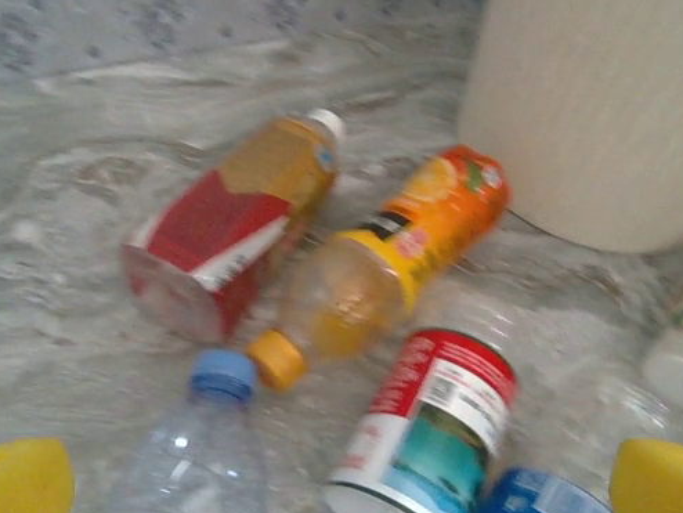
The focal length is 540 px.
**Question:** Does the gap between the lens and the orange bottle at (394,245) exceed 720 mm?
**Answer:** no

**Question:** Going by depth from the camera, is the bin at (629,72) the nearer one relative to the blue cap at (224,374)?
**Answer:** no

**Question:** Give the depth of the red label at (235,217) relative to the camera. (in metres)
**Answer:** approximately 0.291 m

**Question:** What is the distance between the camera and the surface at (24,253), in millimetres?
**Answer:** approximately 336 mm

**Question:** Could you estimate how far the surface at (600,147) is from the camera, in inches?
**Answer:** approximately 13.2 in

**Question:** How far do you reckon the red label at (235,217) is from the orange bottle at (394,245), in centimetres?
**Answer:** approximately 8.7 cm

